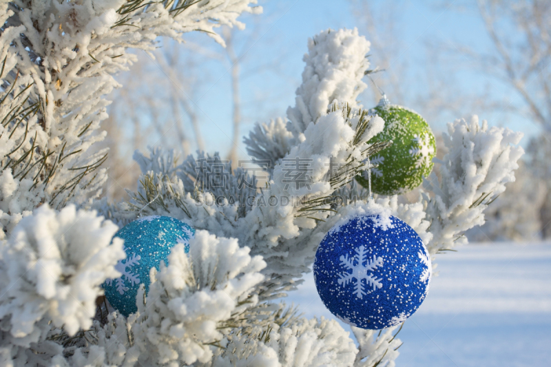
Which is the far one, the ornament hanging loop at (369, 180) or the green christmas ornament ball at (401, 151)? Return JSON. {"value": "green christmas ornament ball"}
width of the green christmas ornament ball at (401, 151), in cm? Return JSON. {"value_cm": 7.6}
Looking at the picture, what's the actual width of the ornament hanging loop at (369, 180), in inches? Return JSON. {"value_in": 0.1}
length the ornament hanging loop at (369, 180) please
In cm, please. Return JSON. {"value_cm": 3.4}
